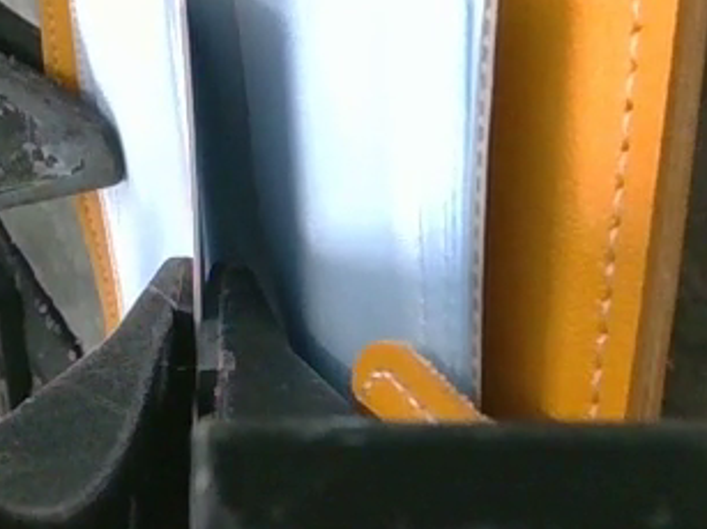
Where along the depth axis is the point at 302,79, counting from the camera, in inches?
4.6 in.

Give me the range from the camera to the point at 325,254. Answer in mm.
124 mm.

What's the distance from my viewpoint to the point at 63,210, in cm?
29.2 cm.

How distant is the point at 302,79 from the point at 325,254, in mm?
22 mm.

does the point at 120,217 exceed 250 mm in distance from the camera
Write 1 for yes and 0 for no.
0

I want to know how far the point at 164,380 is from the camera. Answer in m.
0.099 m.

